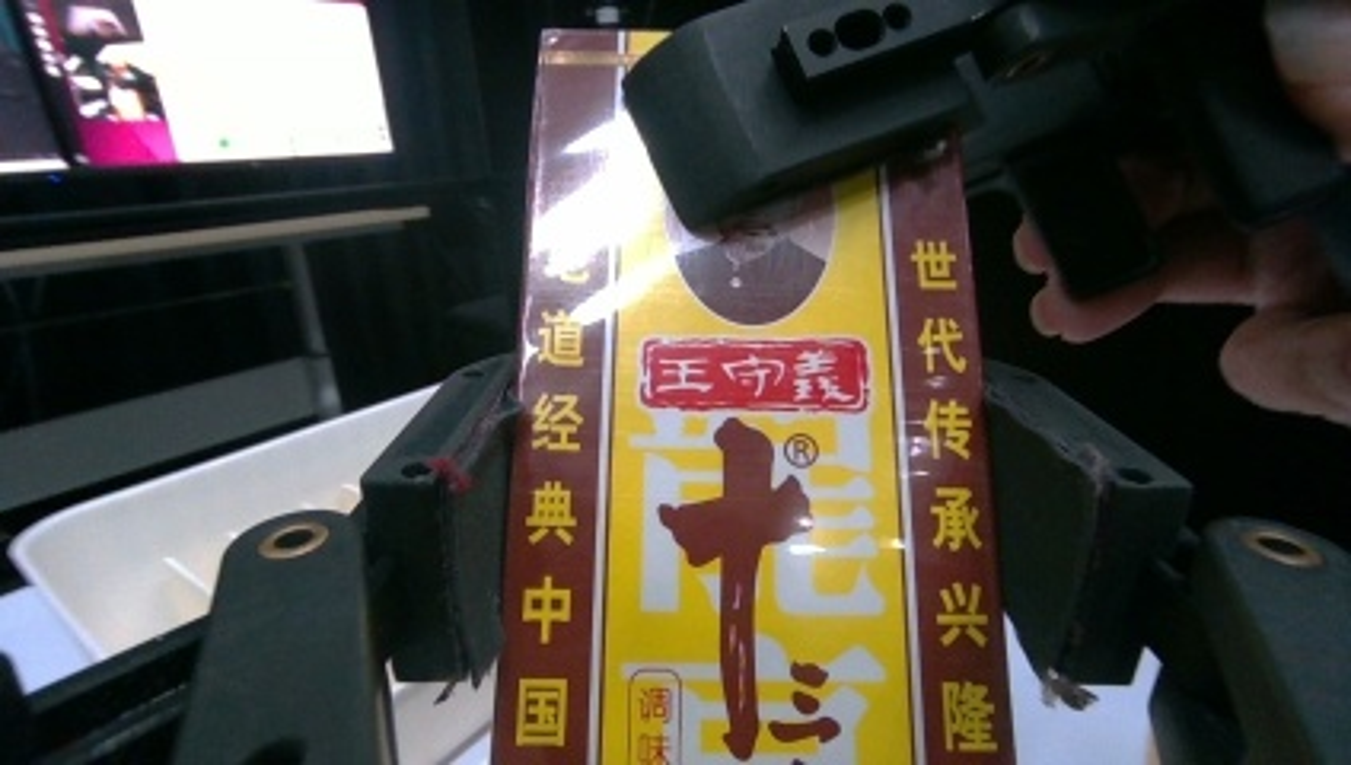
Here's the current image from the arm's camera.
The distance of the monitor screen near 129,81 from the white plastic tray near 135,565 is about 146.3 cm.
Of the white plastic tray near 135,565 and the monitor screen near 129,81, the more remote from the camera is the monitor screen.
